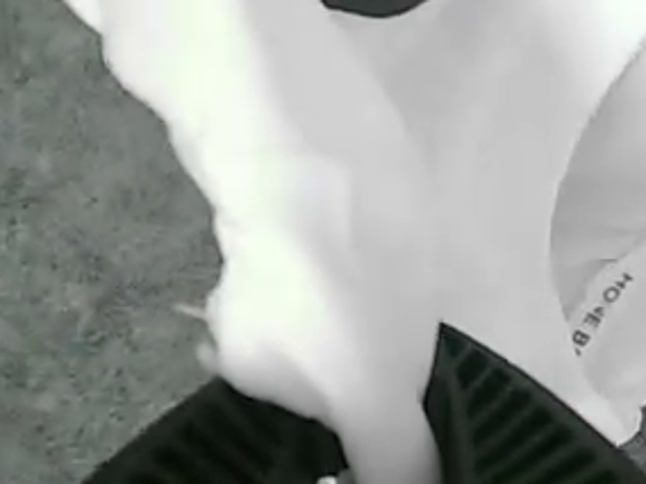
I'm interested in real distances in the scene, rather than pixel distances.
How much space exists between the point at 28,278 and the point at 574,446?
12.4 cm

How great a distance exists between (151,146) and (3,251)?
33 millimetres

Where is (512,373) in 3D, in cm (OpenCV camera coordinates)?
(2.2, 1.5, 11.8)

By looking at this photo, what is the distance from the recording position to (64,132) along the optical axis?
0.19m

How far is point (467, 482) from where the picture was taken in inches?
4.01

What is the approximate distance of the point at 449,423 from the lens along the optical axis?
0.11 meters

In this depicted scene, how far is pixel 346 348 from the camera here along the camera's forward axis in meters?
0.12

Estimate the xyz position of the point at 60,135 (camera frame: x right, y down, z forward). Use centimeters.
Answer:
(-4.6, -1.9, 19.0)

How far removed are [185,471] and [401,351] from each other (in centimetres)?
3.1

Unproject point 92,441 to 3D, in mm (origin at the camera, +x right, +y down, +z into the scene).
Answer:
(-44, 38, 208)

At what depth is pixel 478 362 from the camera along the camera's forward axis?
122 millimetres

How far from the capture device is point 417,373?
124 millimetres

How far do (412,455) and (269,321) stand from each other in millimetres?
24

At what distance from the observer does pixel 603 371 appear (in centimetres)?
19.2

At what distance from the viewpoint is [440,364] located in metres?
0.12

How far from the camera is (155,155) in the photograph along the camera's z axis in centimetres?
19.2
